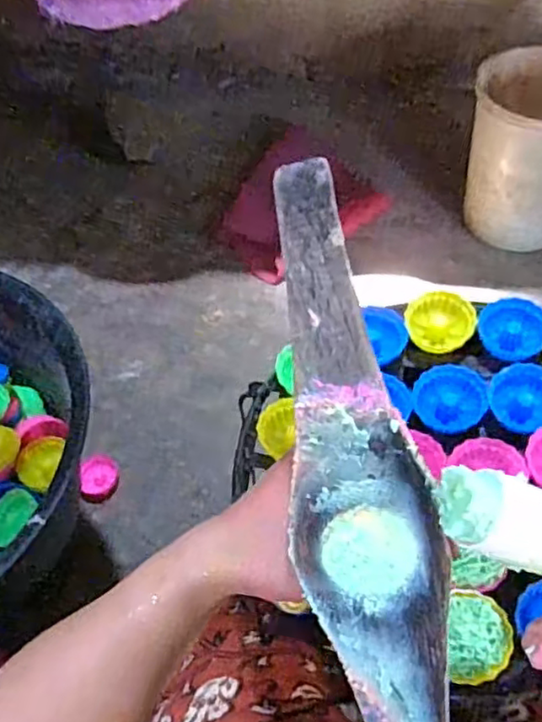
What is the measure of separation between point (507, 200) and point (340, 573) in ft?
3.29

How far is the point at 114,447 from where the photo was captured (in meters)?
1.01

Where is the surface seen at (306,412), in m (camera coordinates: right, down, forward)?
(0.014, 0.022, 0.259)

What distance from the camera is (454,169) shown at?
128.9 cm

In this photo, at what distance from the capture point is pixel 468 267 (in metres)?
1.29

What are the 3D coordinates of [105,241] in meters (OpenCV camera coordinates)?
(-0.319, -0.222, 1.331)

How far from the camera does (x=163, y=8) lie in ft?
2.90

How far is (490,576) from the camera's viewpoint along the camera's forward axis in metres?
0.44

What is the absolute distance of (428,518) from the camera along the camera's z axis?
0.26m

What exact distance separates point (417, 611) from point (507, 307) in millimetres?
405

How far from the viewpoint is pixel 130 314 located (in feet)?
3.90

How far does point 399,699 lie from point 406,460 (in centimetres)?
10.3

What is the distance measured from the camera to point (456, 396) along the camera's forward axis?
21.80 inches

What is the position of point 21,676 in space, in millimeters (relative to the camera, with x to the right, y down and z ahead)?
(-130, 165, 323)

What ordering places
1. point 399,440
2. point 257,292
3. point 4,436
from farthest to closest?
point 257,292 > point 4,436 > point 399,440

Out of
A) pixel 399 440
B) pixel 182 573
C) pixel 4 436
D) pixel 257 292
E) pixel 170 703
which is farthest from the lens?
pixel 257 292

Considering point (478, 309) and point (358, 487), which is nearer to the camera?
point (358, 487)

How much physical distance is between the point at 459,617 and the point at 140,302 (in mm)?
917

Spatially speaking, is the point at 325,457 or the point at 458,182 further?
the point at 458,182

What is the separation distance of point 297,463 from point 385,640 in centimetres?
8.3

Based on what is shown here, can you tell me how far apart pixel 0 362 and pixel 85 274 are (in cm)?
53.0

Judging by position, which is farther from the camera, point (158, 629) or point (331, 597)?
point (158, 629)

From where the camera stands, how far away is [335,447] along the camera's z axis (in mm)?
258
